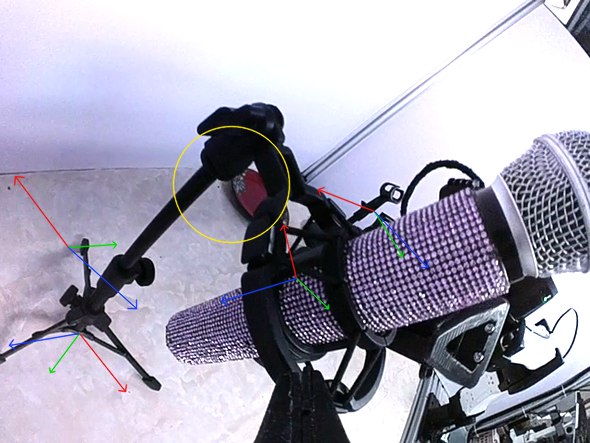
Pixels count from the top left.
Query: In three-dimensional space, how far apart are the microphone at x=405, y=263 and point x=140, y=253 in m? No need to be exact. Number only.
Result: 0.16
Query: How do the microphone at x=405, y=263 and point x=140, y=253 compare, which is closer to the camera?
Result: microphone at x=405, y=263
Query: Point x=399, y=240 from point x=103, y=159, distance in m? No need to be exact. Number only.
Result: 0.43
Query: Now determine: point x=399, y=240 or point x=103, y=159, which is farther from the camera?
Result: point x=103, y=159
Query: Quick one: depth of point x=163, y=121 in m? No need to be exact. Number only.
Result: 0.42
